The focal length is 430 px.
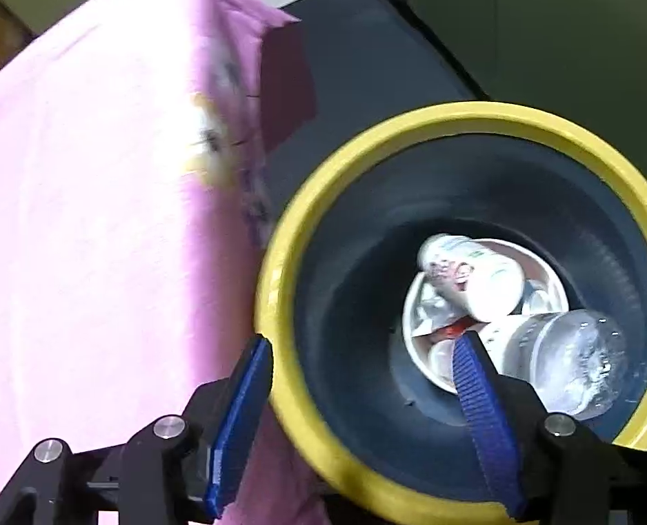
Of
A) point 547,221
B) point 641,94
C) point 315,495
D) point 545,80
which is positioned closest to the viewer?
point 315,495

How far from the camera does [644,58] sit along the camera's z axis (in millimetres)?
351

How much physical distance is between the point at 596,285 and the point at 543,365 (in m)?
0.100

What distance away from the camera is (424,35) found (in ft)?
3.524

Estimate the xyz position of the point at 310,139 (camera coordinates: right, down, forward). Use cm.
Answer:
(-3.6, -32.3, 108.6)

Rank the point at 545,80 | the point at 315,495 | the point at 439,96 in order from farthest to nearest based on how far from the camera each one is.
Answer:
the point at 439,96, the point at 545,80, the point at 315,495

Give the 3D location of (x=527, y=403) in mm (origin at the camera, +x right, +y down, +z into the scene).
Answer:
(45, 32, 83)

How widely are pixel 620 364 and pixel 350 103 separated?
102.1cm

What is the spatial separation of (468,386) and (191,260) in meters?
0.147

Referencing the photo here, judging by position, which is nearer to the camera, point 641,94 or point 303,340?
point 303,340

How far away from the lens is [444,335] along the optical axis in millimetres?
356

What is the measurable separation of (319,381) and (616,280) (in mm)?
202

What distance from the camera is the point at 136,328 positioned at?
0.197m

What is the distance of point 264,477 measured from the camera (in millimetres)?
193

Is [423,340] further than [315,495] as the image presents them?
Yes

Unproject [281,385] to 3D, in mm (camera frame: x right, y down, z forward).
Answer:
(-23, 64, 215)

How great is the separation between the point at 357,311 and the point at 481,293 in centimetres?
11.6

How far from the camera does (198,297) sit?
0.198 metres

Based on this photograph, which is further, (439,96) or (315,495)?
(439,96)

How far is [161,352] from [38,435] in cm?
11.6

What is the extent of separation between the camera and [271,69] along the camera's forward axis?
412 mm

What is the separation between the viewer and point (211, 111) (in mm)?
244

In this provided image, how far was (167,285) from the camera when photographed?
199 mm
